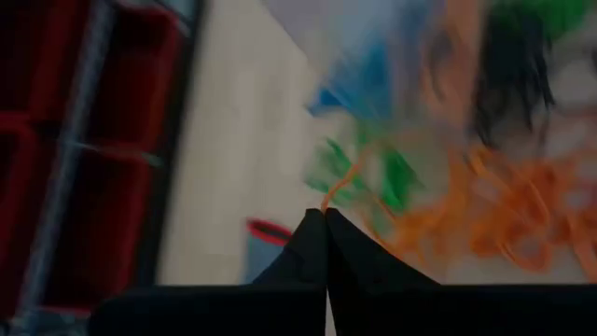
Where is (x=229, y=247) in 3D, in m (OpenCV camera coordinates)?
(-0.081, 0.087, 0.341)

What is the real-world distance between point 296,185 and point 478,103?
177 millimetres

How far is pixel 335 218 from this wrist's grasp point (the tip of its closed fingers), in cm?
1.3

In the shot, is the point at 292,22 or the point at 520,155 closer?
the point at 520,155

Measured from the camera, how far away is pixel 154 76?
1.177 meters

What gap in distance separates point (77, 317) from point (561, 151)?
1.353m

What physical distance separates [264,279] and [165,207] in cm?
39.3

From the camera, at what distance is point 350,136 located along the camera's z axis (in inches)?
11.46

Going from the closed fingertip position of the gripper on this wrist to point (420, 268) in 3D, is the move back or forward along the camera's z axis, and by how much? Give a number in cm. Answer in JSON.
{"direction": "forward", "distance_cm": 12.7}

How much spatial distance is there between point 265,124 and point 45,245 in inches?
38.61

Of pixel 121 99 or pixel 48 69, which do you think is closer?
pixel 48 69

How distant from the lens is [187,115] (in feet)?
1.415

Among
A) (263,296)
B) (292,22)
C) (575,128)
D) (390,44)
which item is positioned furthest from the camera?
(292,22)

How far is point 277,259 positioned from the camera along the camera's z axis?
69mm

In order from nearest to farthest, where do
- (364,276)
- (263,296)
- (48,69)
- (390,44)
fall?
(263,296) → (364,276) → (390,44) → (48,69)

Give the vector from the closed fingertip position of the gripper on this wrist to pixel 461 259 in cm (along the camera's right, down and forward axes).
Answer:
(10.9, 4.7, 11.2)

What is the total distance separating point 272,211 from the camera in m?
0.320

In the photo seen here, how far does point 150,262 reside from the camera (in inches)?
15.53

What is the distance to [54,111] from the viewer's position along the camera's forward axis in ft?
2.757

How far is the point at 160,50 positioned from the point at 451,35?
4.017 ft

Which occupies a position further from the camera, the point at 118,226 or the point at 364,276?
the point at 118,226

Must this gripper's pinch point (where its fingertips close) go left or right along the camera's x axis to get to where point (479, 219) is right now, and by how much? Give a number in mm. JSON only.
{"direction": "right", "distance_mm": 121}

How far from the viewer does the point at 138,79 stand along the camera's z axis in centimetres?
117.2

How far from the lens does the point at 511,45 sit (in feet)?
0.746

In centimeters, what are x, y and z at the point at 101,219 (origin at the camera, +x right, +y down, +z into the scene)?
(-75.2, 18.5, 112.9)

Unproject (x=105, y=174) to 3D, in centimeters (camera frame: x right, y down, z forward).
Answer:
(-70.7, 1.2, 108.9)

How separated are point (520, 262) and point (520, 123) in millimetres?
99
